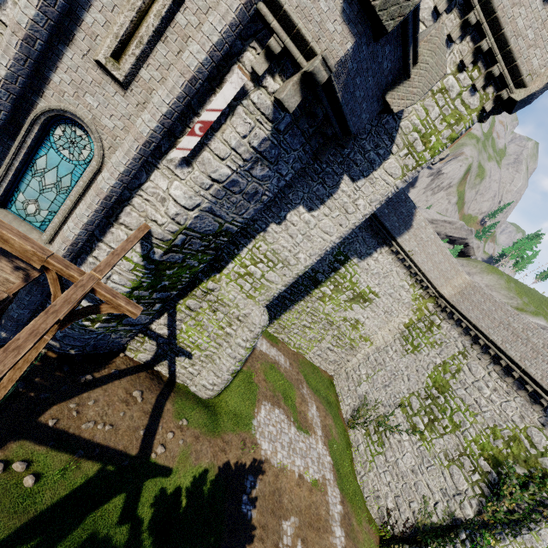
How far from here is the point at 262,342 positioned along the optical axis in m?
22.3

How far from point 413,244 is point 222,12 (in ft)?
67.7

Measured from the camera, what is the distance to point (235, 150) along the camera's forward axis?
25.9 feet

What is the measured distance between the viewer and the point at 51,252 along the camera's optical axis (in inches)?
213

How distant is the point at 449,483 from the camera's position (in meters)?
16.9

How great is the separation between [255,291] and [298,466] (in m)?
11.2

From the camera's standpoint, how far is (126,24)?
6273 millimetres

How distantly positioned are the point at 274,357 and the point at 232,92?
62.0 feet

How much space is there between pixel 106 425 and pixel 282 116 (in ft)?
40.9

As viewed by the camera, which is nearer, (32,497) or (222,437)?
(32,497)

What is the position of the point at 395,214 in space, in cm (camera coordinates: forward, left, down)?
(2083, -921, -452)

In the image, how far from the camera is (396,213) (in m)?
20.8

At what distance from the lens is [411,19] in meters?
6.77

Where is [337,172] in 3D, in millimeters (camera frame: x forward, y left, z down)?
(11602, -2701, -4296)

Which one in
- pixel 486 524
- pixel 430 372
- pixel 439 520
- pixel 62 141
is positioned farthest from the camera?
pixel 430 372

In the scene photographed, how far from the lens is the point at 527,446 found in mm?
15453

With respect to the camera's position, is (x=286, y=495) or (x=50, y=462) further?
(x=286, y=495)

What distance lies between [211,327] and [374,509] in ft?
57.4

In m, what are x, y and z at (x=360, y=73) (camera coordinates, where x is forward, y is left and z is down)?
(7.41, -2.35, -5.43)

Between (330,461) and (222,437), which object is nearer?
(222,437)

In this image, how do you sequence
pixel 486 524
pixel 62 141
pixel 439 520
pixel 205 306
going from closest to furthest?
pixel 62 141
pixel 205 306
pixel 486 524
pixel 439 520

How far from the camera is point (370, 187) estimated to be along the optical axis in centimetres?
1198

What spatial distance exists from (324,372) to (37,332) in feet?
86.1
